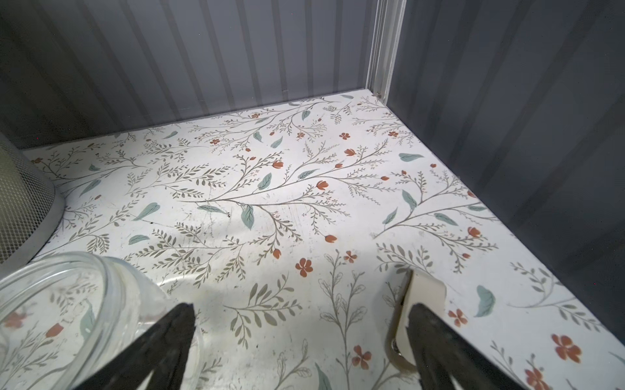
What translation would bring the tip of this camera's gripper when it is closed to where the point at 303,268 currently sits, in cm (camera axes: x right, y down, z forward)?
(0.0, 1.9, 11.5)

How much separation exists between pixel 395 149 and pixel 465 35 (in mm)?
157

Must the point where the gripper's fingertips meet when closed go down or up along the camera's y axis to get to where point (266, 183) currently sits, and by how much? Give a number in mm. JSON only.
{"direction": "up", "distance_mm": 60}

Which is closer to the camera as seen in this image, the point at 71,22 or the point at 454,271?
the point at 454,271

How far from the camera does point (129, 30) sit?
13.55 inches

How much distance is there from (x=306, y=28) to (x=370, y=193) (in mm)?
311

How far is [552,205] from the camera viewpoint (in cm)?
22.1

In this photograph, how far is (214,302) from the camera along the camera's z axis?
195 mm

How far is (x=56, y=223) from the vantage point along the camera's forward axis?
0.877 ft

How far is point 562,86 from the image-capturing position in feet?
0.66

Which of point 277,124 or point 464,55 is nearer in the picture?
point 464,55

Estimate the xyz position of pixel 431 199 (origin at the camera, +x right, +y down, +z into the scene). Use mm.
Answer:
(151, 8, 257)

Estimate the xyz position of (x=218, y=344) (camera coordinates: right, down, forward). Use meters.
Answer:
(-0.066, 0.113, 0.173)

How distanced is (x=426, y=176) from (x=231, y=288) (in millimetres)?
260

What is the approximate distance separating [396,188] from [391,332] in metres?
0.15

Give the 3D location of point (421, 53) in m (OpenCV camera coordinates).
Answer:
(0.197, -0.215, 0.365)

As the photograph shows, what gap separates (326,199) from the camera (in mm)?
265

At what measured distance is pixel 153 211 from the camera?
0.27m

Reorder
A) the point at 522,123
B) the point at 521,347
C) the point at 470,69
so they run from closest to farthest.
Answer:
the point at 521,347 < the point at 522,123 < the point at 470,69

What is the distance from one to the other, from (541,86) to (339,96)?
0.29 metres

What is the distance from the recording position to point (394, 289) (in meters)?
0.19

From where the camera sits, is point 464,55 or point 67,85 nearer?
point 464,55

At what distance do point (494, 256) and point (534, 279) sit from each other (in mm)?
30

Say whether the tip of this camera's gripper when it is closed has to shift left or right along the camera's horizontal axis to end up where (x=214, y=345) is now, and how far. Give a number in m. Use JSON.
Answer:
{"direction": "left", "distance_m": 0.071}

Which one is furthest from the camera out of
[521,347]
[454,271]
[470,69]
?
[470,69]

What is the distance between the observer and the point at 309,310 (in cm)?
18.6

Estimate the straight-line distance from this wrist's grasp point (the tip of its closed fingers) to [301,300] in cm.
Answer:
10.3
